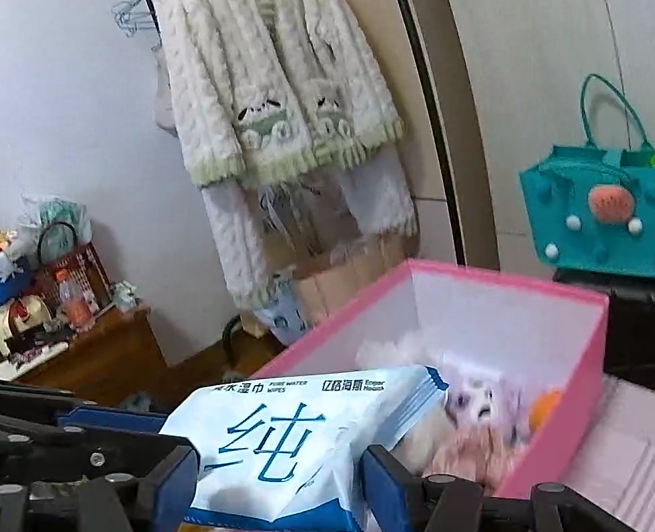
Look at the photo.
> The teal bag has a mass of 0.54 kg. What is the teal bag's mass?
The teal bag has a mass of 0.54 kg.
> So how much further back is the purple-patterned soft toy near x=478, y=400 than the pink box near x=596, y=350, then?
The gap is 53 millimeters.
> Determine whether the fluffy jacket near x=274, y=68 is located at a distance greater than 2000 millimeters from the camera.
No
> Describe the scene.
A gripper holds a white and blue packet in front of an open pink-edged box with soft toys inside. Behind it, a cream fluffy jacket hangs up, with a teal bag to the right. On the left, a wooden surface is cluttered with small items and a basket.
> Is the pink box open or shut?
Open at the top
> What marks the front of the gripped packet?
It has large blue Chinese characters printed on a pale background.
